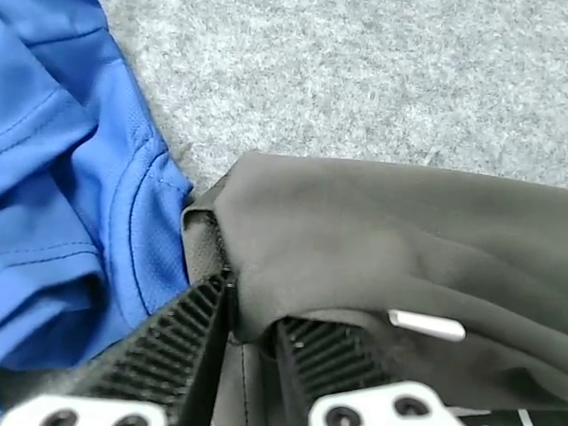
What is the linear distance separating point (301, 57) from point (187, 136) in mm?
63

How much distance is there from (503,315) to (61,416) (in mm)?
118

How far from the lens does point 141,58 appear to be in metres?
0.190

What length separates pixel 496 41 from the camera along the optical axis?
197 mm

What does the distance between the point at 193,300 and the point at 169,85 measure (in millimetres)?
110

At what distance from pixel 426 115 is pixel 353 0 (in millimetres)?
68

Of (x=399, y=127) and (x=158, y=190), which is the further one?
(x=399, y=127)

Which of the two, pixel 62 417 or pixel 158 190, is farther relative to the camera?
pixel 158 190

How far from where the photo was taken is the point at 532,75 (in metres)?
0.192

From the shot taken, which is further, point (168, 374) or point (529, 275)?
point (529, 275)

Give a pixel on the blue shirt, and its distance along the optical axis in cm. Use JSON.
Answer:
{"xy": [44, 170], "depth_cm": 14.9}

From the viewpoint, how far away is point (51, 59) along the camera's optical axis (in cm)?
16.1

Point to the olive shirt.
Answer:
[376,227]

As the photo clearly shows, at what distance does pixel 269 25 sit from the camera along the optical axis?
0.197 metres

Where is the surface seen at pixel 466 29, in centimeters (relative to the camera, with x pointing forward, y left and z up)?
(19.9, -8.3, 8.4)

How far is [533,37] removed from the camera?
0.650 ft

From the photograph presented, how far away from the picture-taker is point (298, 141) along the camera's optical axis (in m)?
0.179

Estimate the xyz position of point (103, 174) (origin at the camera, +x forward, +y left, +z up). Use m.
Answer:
(0.153, 0.065, 0.014)

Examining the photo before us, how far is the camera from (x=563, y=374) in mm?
133
